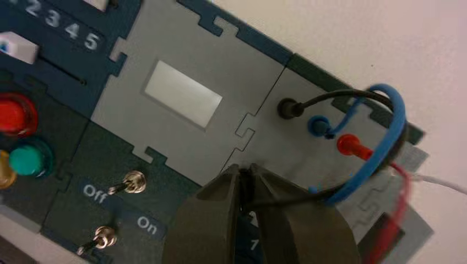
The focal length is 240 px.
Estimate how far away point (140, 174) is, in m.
0.169
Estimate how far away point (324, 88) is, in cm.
14.9
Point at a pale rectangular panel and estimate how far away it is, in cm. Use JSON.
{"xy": [183, 95], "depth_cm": 15.8}
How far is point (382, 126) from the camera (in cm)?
14.9
